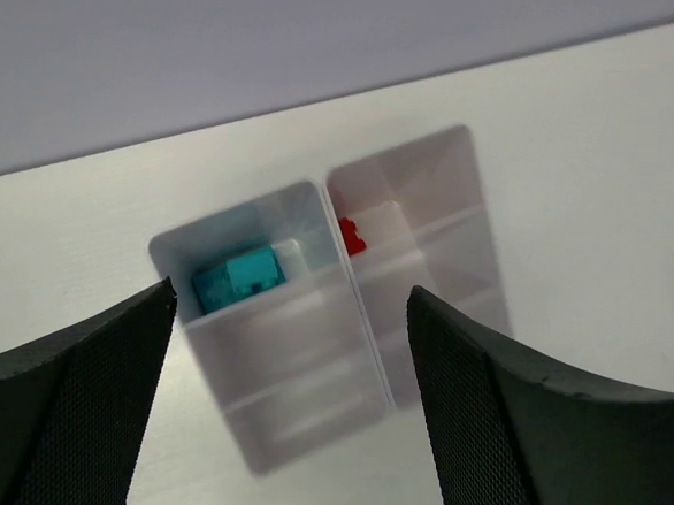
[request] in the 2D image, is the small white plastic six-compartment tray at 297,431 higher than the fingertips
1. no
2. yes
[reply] 1.
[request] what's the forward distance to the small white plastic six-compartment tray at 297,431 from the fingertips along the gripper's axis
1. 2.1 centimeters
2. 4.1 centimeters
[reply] 1.
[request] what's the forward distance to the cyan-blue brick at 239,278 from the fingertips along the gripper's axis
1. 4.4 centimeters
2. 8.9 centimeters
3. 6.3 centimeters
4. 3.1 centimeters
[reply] 2.
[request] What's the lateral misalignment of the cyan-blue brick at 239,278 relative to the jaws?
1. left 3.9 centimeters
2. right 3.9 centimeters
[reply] 1.
